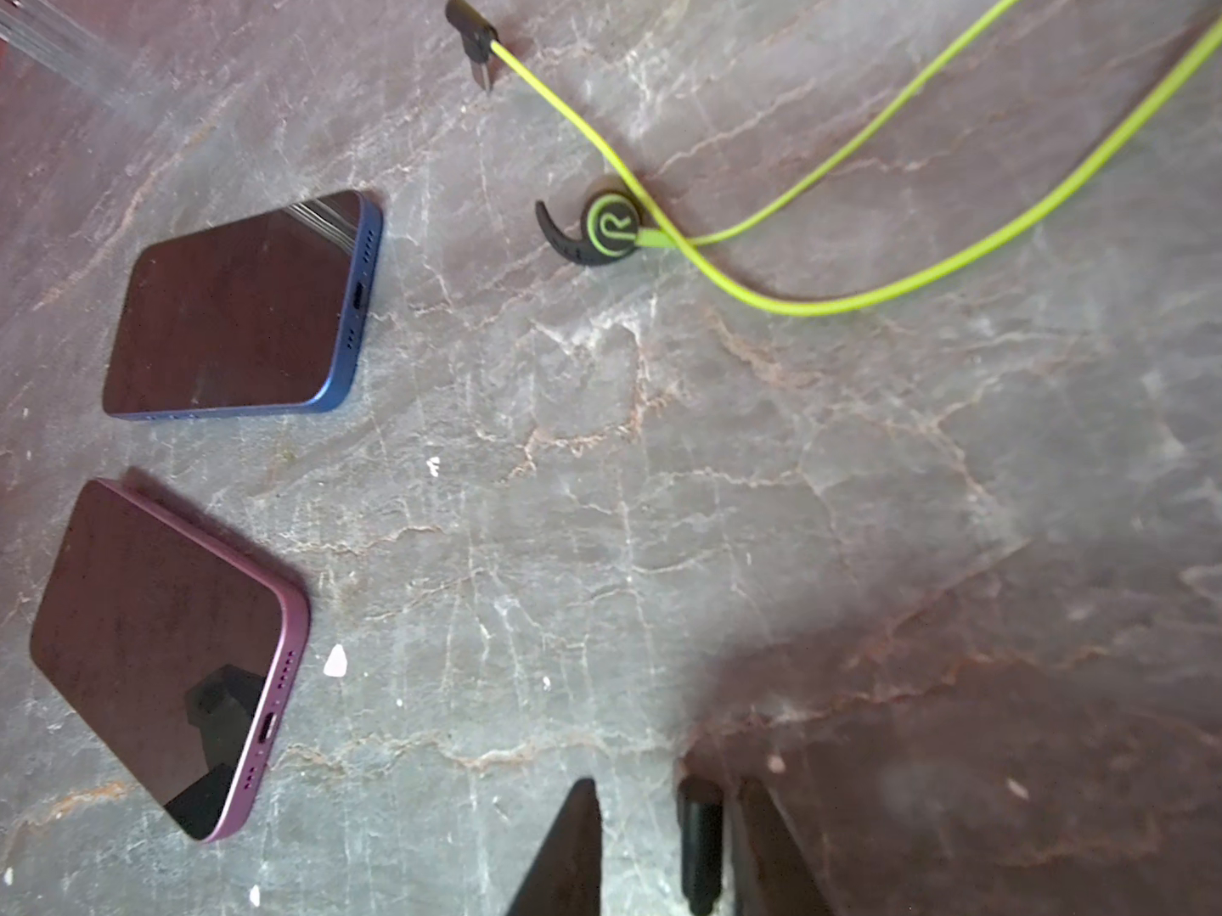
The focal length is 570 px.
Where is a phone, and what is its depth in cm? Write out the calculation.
Position in the image: (166, 643)
Edge pixels: (109, 748), (226, 545)
Size in the image = sqrt((226 - 109)^2 + (748 - 545)^2) = 234 px
Physical size: about 7.8 cm
Distance from the camera = focal length * physical size / size in the image = 570 * 7.8 / 234 = 19.0 cm
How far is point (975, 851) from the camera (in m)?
0.09
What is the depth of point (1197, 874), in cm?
7.9
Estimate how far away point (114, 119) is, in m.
0.33
